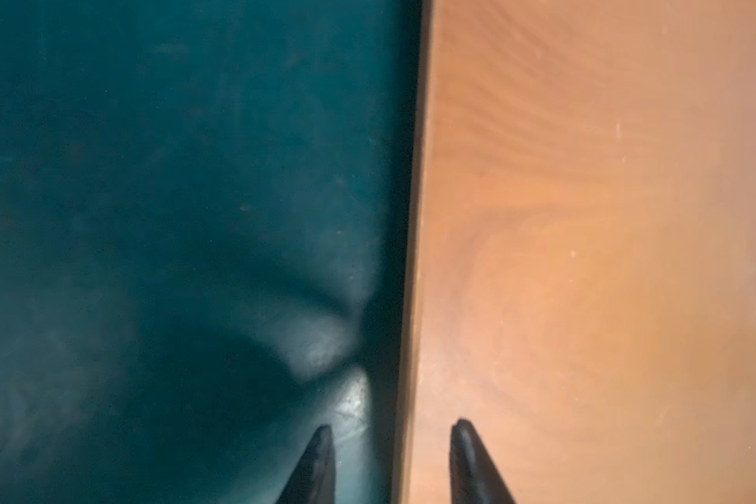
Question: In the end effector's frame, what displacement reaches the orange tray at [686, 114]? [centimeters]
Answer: 11.7 cm right, then 5.2 cm up, then 9.0 cm forward

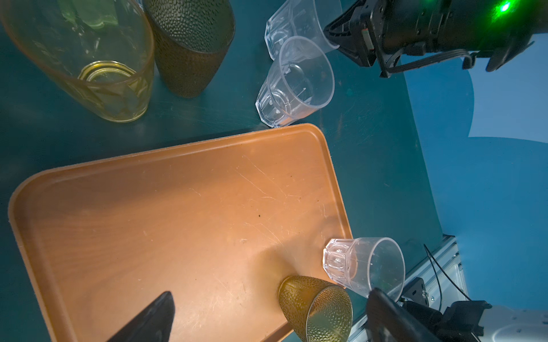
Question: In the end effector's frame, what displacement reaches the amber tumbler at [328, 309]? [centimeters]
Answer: 7.0 cm right, then 13.1 cm down, then 8.0 cm forward

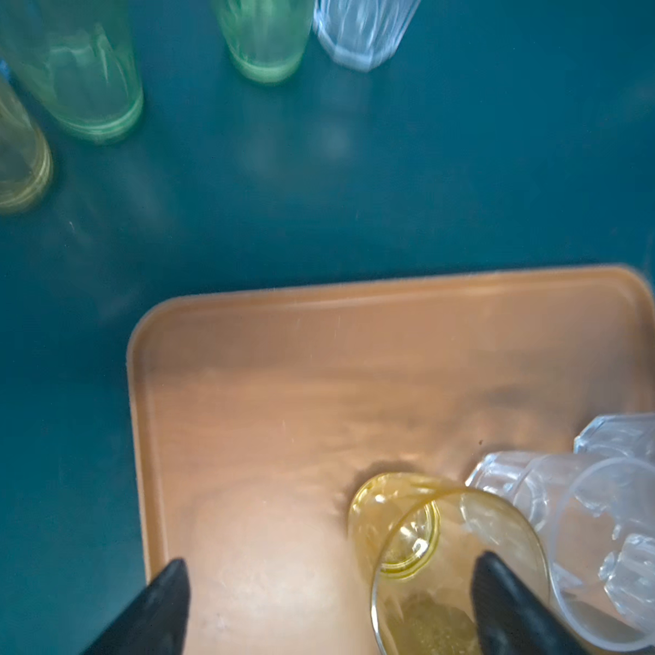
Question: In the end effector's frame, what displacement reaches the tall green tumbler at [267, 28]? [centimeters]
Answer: 3.4 cm left, then 15.3 cm up, then 21.1 cm forward

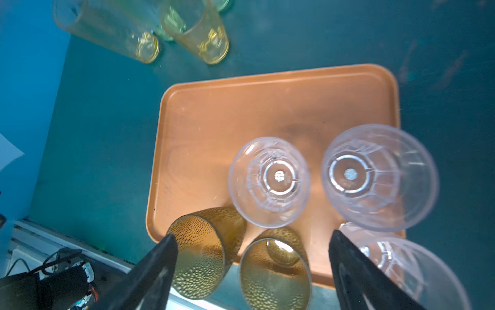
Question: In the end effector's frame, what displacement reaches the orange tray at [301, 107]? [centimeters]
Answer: 8.3 cm right, then 1.3 cm up, then 19.7 cm forward

